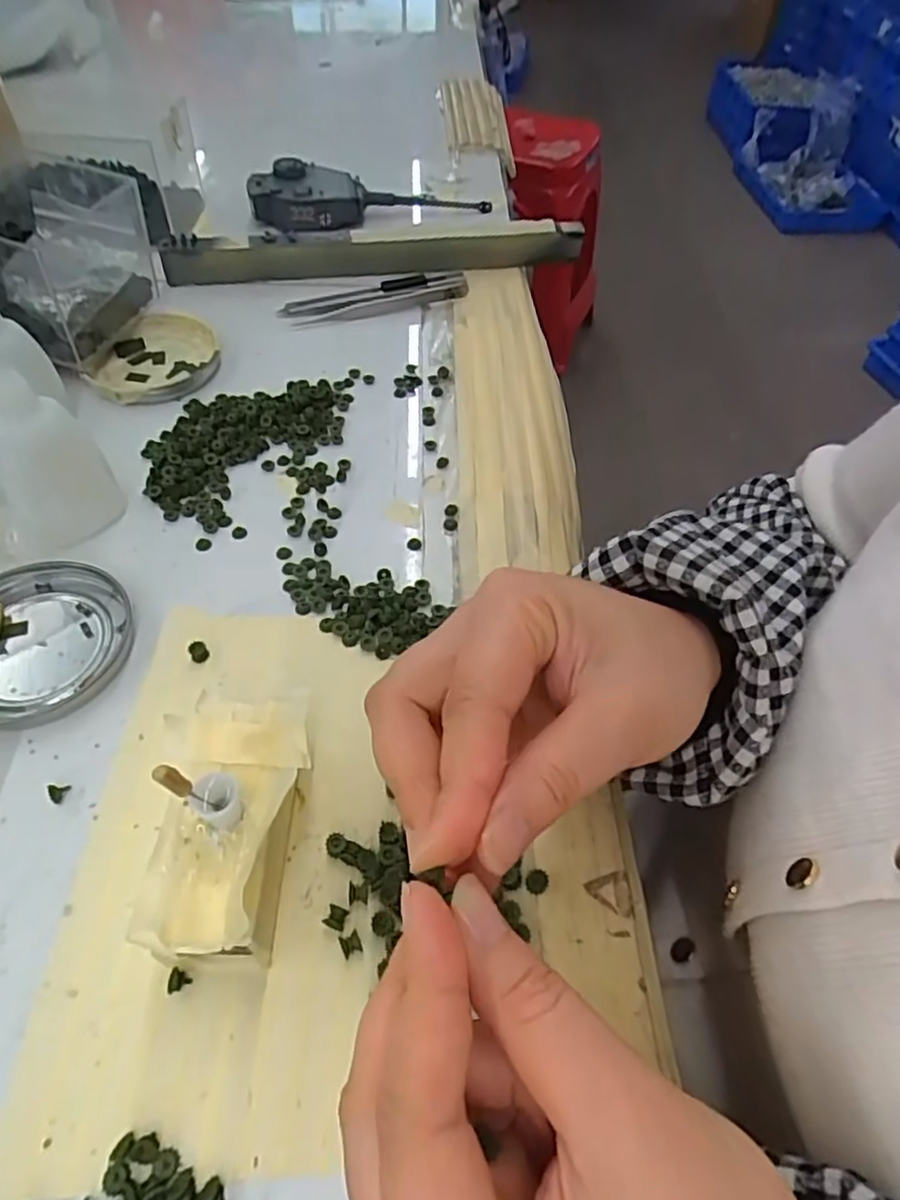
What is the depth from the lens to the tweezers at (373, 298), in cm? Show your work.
Edges: (278, 315), (467, 281)
True size across the line of sight ≈ 13.2 cm
Apparent size = √((467 − 278)² + (315 − 281)²) = 192 px
Focal length ≈ 670 px
Depth = focal length × true size ÷ apparent size = 670 × 13.2 ÷ 192 = 46.1 cm
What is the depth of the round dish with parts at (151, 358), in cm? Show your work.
Edges: (86, 366), (219, 365)
True size across the line of sight ≈ 8.1 cm
Apparent size = √((219 − 86)² + (366 − 365)²) = 133 px
Depth = focal length × true size ÷ apparent size = 670 × 8.1 ÷ 133 = 40.8 cm
